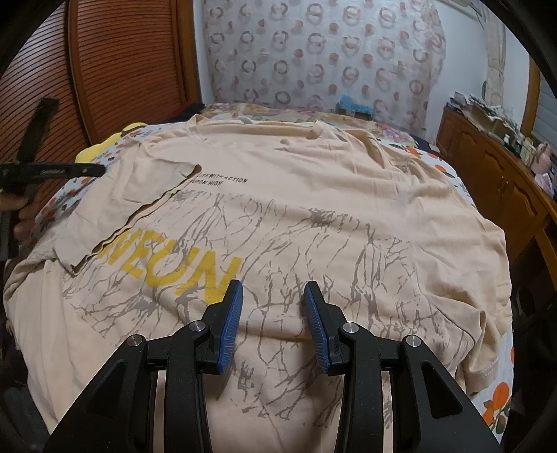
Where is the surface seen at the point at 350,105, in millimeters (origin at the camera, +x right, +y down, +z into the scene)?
(684, -1114, 1587)

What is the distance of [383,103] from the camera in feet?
4.988

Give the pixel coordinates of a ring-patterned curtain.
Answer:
(323, 59)

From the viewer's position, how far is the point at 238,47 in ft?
4.903

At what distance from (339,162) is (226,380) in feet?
0.771

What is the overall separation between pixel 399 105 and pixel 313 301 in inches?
83.85

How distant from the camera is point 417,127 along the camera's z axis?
152.7 centimetres

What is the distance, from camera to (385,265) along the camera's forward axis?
0.450ft

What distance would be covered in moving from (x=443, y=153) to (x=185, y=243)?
7.288ft

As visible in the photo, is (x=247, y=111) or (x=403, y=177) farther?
(x=247, y=111)

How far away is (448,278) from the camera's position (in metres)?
0.115

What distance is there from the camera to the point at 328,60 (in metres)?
1.423

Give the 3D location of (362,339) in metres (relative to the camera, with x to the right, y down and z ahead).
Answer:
(0.033, 0.041, 0.068)

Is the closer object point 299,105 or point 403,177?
point 403,177

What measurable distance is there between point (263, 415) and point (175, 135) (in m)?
0.394

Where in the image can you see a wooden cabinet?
(494, 177)

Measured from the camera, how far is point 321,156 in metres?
0.241

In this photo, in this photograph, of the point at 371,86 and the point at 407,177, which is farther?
the point at 371,86

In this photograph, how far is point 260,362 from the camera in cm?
9.8
